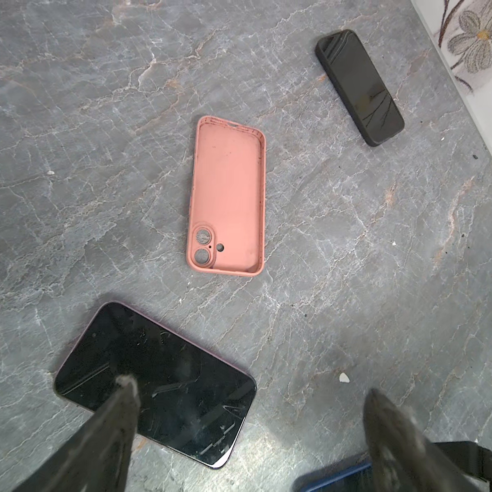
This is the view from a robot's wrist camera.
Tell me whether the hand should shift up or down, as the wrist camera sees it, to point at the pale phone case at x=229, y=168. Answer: up
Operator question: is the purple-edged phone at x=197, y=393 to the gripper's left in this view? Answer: yes
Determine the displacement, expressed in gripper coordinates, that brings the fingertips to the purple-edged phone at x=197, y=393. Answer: left by 42 mm, down by 117 mm, forward by 89 mm
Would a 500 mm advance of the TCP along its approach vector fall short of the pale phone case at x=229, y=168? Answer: no
